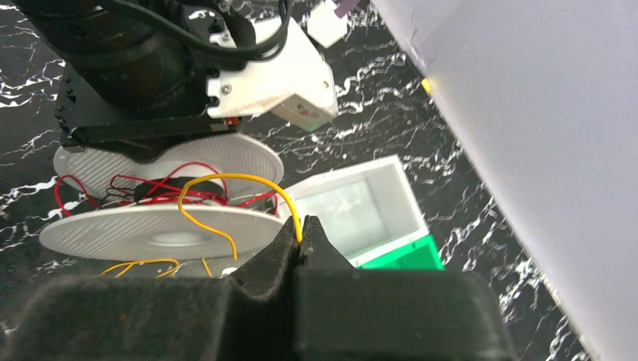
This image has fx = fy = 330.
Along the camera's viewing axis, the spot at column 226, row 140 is 0.258 metres out.
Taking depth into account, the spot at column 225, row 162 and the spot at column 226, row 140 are 0.033 metres apart.
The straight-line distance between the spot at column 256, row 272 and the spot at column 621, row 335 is 0.796 metres.
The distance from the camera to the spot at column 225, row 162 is 0.286 metres.
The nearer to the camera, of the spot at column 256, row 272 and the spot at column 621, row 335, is the spot at column 256, row 272.
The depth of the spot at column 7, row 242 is 0.330 metres.
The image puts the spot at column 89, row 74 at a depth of 0.151 metres.
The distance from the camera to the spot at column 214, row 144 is 0.259 metres.
